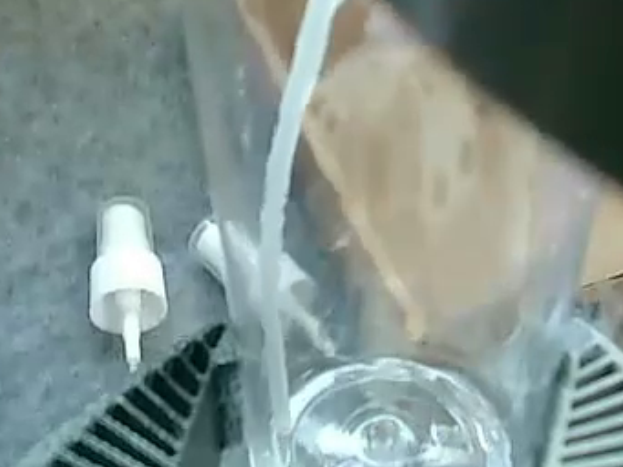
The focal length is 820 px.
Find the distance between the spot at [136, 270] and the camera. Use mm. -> 260 mm
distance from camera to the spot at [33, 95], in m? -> 0.325 m
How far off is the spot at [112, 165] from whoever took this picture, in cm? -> 30.4 cm
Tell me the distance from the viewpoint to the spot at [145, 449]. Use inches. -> 3.9 in
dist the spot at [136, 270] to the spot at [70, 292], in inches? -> 1.1 in
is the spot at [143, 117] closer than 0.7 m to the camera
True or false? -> true
